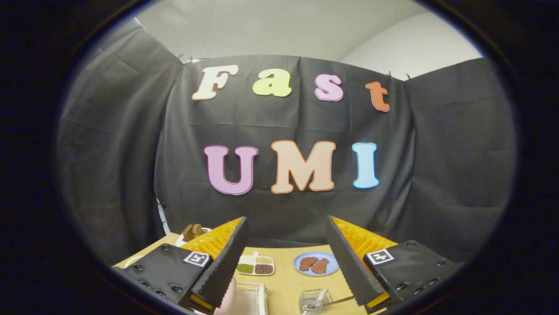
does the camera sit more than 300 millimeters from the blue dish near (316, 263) yes
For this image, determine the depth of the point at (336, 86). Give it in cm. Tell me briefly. In this image, the depth of the point at (336, 86) is roughly 94.8 centimeters.
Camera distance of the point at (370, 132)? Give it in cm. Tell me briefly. The distance between the lens and the point at (370, 132) is 90.1 centimeters.
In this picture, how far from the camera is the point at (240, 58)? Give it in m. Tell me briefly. From the viewpoint of this photo, the point at (240, 58) is 0.925 meters away.
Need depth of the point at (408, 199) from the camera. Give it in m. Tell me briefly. The point at (408, 199) sits 0.800 meters from the camera.
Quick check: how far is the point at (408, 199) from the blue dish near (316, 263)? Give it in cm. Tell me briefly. The distance of the point at (408, 199) from the blue dish near (316, 263) is about 83.6 centimeters.
